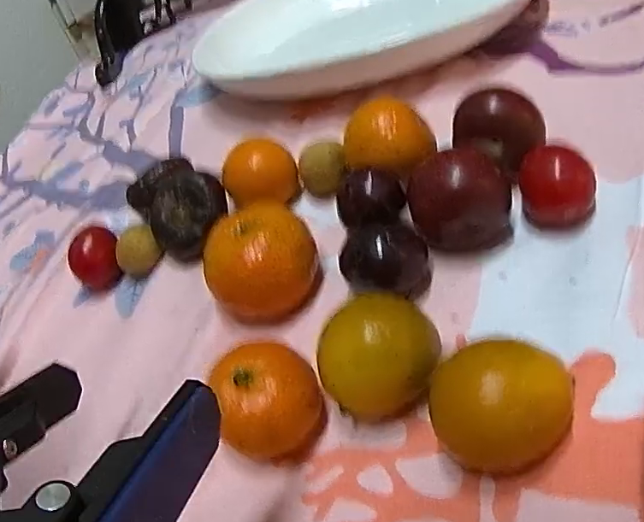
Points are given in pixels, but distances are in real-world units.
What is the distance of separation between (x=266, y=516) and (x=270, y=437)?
0.026 meters

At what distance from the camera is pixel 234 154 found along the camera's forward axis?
0.244m

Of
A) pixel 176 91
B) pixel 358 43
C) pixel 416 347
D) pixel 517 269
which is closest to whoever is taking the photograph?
pixel 416 347

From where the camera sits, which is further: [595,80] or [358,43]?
[358,43]

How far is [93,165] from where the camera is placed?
0.375 metres

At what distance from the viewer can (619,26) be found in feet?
0.845

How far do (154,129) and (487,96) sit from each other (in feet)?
0.848

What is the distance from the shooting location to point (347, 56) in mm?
250

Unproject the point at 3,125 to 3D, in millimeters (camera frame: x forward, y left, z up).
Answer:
(1198, 879, 337)

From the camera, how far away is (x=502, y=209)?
6.91 inches

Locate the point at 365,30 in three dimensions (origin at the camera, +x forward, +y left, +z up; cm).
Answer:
(35.2, -2.6, 16.5)

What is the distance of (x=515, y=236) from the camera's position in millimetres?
187

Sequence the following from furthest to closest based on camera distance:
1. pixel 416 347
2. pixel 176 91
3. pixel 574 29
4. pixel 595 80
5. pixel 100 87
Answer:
1. pixel 100 87
2. pixel 176 91
3. pixel 574 29
4. pixel 595 80
5. pixel 416 347

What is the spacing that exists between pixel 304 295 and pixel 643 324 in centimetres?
12.1

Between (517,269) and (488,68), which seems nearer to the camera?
(517,269)

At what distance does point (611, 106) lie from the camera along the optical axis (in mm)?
215

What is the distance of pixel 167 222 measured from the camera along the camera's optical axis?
244 millimetres

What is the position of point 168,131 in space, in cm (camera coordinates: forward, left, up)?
(35.3, 11.1, 8.8)

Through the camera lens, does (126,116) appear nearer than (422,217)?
No

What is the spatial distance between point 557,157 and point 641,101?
8.7 centimetres

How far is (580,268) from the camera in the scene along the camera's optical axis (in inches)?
6.53

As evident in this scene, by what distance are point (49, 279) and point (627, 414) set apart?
0.303m

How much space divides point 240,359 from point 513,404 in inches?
3.24
